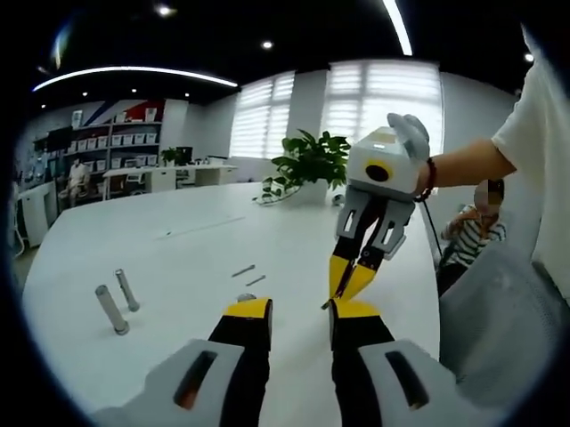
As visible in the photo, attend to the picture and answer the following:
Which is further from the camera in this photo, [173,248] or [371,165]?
[173,248]

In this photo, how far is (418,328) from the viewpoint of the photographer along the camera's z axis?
0.655 ft

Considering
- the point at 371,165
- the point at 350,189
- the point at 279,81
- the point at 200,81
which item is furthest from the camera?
the point at 200,81

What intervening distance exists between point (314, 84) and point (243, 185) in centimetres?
244.5

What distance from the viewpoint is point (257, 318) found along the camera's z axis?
7.9cm

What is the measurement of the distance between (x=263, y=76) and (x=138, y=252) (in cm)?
422.0

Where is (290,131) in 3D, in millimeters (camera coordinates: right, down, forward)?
(-121, -1430, 2903)

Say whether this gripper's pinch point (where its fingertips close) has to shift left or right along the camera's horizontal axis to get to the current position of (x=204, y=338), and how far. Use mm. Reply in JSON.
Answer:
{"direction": "left", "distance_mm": 111}

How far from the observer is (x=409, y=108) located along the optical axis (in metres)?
1.868

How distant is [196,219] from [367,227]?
50.1cm

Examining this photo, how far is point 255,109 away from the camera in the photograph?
3418 millimetres

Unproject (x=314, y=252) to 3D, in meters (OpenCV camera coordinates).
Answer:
(0.038, 0.080, 0.424)

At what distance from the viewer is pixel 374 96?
6.911 feet

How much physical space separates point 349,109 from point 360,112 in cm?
17.5

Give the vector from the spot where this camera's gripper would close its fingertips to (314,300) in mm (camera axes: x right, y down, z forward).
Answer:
(22, 68, 150)

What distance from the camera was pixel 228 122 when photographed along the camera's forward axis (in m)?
3.960

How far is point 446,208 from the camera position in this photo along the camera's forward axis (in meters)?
1.778

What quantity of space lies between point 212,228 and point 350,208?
399 millimetres

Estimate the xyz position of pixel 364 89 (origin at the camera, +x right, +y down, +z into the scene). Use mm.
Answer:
(972, -1866, 2159)

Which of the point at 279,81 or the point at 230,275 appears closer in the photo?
the point at 230,275

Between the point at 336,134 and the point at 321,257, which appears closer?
the point at 321,257

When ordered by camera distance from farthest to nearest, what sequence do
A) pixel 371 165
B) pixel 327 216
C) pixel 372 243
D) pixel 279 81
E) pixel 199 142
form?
pixel 199 142 > pixel 279 81 > pixel 327 216 > pixel 372 243 > pixel 371 165

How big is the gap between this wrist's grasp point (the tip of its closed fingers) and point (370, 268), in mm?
85

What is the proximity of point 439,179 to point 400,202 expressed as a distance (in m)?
0.103

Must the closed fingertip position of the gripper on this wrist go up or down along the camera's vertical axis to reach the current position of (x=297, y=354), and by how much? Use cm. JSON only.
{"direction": "down", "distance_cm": 9.4}

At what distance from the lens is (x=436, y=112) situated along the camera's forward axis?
1.649 metres

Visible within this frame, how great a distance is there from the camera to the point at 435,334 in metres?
0.182
